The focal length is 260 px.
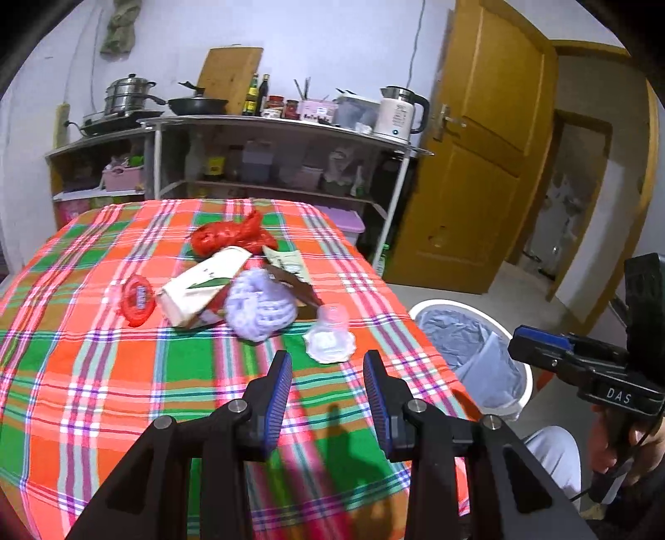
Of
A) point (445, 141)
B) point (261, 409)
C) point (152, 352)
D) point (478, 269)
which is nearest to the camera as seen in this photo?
point (261, 409)

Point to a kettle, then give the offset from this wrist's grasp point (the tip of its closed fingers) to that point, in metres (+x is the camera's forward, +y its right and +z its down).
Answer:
[399,114], offset (0.643, 0.266, -0.699)

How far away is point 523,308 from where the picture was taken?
1554 mm

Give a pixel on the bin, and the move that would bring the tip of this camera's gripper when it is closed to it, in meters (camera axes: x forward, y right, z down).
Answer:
(470, 345), offset (0.316, 0.281, 0.075)

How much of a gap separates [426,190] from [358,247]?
542 mm

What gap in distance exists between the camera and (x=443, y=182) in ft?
3.501

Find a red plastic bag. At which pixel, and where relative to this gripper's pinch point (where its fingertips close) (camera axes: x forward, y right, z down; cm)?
(233, 239), offset (17.3, -12.2, -9.9)

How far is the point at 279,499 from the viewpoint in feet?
0.372

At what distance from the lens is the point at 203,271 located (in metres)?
0.206

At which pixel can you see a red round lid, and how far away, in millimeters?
(137, 299), 191 millimeters

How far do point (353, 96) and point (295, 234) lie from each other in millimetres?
912

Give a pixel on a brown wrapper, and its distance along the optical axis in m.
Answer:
[291, 285], 0.213 m

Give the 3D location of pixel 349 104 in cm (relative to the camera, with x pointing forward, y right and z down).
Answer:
(92.2, 9.1, -83.7)

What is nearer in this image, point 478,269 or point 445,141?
point 445,141

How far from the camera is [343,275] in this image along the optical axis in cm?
34.0

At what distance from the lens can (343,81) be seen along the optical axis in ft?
3.290

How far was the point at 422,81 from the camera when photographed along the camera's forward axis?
102.0 cm

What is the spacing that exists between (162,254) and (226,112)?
108.2 cm

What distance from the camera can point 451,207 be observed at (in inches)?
45.34

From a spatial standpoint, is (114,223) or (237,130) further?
(237,130)

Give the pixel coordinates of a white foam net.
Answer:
[260,310]

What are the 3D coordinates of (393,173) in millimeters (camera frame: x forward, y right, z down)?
(1213, 335, -614)

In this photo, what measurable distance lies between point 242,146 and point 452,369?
4.129 feet
